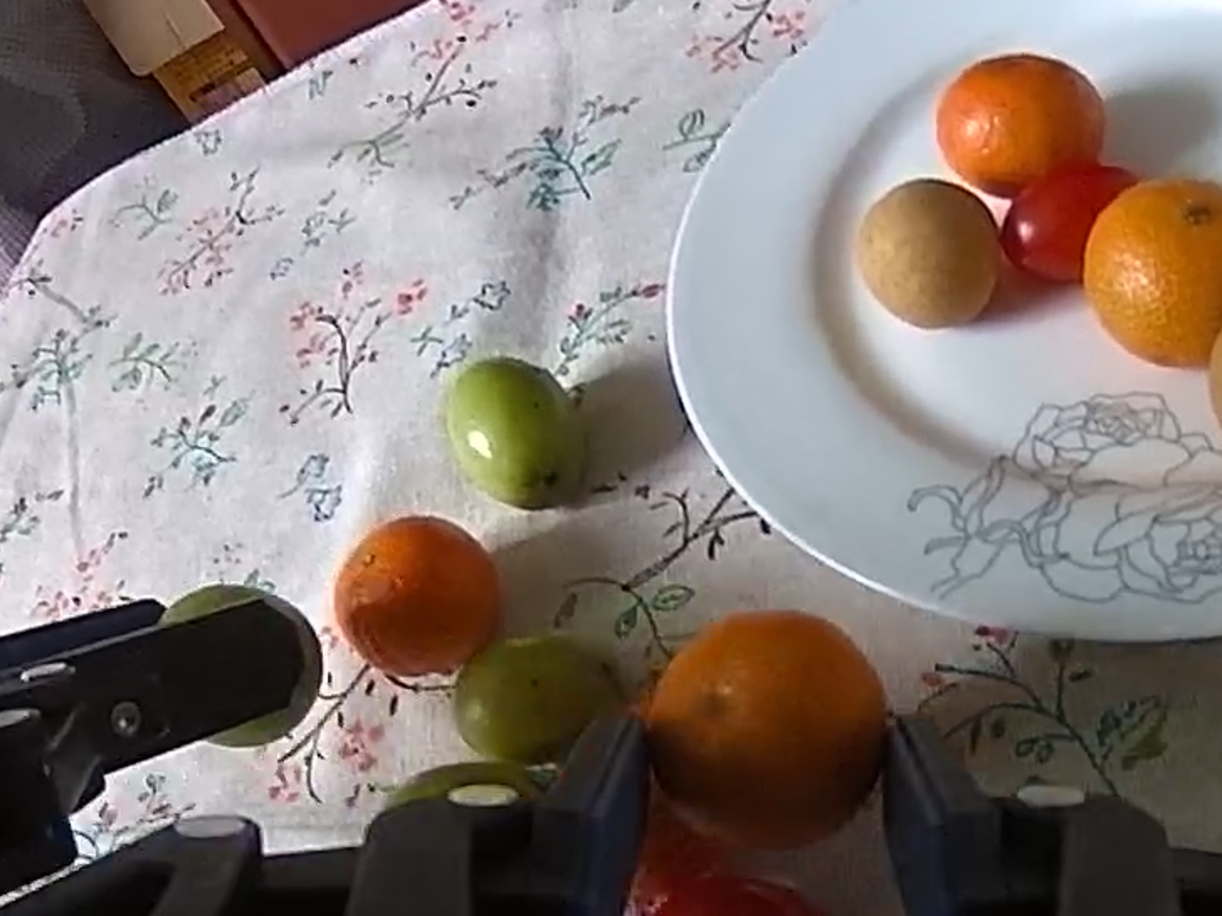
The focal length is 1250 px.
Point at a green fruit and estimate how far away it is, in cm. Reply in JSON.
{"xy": [518, 436], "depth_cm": 24.7}
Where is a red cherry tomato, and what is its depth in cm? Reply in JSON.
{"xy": [1049, 224], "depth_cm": 22.9}
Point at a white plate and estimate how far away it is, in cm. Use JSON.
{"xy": [1022, 474], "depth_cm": 21.3}
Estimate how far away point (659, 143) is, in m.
0.33
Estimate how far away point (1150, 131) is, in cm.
25.6
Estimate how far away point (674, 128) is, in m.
0.33
